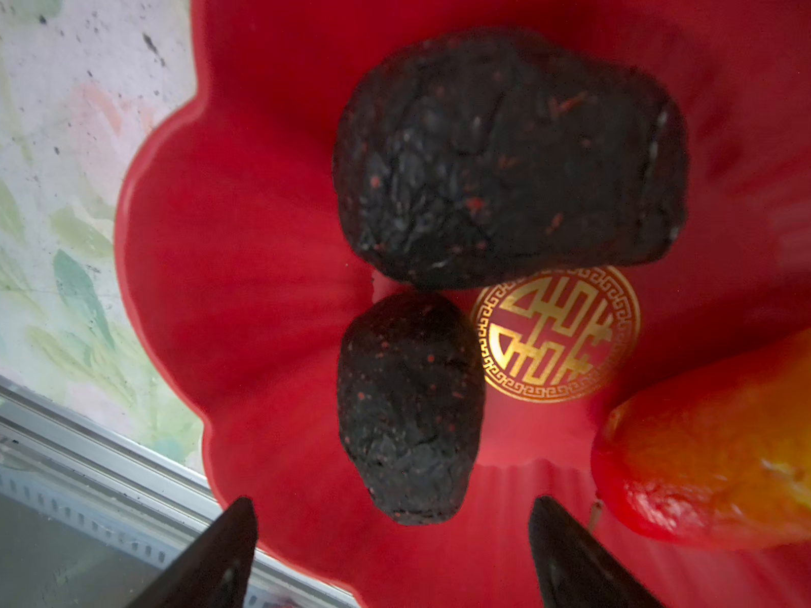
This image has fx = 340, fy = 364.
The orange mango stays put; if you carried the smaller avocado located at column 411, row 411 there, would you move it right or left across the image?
right

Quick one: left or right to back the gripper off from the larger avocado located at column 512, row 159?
left

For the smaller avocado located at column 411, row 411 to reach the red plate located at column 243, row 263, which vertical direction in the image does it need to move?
up

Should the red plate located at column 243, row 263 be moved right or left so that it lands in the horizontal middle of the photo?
right

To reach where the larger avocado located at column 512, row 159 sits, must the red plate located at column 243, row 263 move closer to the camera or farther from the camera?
closer

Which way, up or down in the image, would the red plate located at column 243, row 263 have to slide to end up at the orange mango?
down

